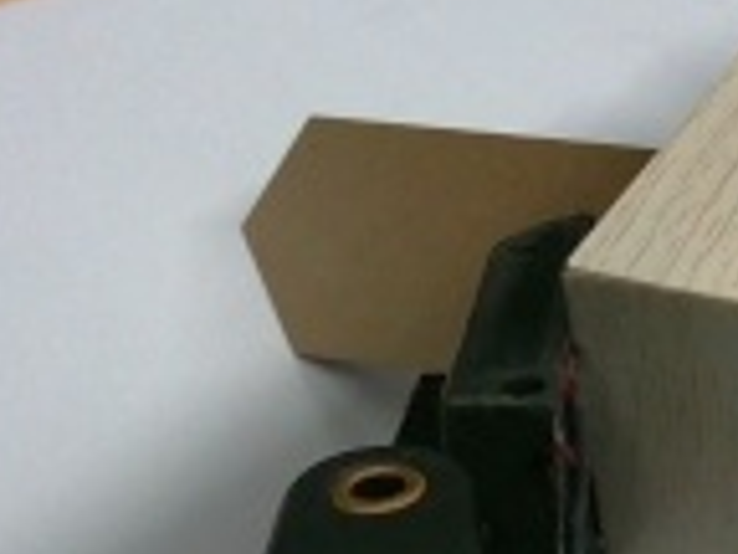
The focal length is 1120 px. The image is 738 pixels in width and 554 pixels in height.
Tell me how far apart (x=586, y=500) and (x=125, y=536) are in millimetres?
191

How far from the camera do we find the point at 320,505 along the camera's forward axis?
7.2 cm

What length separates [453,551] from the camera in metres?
0.066

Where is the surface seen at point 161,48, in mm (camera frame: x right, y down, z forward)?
(-62, -72, 374)

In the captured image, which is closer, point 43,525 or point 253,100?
point 43,525

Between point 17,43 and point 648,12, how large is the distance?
232 mm

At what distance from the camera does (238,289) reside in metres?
0.310

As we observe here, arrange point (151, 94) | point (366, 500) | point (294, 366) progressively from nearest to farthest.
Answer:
point (366, 500)
point (294, 366)
point (151, 94)

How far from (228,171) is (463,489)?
275 millimetres

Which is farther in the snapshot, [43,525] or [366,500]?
[43,525]

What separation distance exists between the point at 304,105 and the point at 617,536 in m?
0.293

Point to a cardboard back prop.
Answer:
(392,238)

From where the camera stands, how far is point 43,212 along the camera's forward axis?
31.7cm

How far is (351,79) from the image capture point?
0.380 m

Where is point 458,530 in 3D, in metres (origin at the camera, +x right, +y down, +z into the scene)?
(0.006, 0.015, 0.068)

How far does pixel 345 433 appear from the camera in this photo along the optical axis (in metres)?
0.282

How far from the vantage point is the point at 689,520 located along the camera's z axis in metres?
0.080

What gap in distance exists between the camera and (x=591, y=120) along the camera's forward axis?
1.267 ft
